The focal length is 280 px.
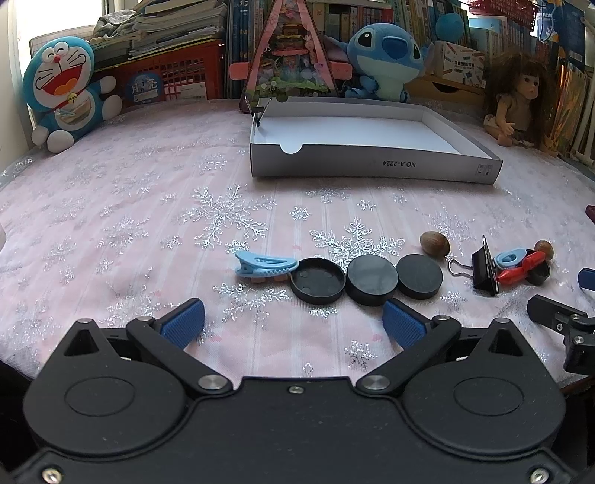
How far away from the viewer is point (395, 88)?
438mm

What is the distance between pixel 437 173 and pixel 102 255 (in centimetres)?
33.3

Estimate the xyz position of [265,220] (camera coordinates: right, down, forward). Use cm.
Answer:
(-2.4, -1.1, 22.0)

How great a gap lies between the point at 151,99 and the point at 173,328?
61.3 centimetres

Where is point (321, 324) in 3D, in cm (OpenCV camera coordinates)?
(1.4, 4.9, 14.7)

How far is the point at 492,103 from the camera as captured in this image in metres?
0.474

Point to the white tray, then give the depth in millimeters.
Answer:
(372, 164), 262 millimeters

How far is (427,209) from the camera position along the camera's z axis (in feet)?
0.777

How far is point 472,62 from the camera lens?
1.526 ft

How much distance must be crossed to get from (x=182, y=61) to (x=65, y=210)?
1.385ft

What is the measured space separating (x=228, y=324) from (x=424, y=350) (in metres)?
0.108

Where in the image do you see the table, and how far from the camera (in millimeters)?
(130, 208), 229 millimeters

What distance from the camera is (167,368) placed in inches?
2.52

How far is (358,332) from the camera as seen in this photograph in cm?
14.3

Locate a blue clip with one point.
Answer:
[265,263]

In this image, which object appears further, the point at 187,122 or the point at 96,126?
the point at 96,126

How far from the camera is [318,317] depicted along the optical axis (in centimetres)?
15.1

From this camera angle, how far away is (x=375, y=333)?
142mm

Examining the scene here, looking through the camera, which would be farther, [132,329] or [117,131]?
[117,131]

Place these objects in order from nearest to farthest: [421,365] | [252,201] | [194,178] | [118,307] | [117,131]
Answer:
[421,365] < [118,307] < [252,201] < [194,178] < [117,131]
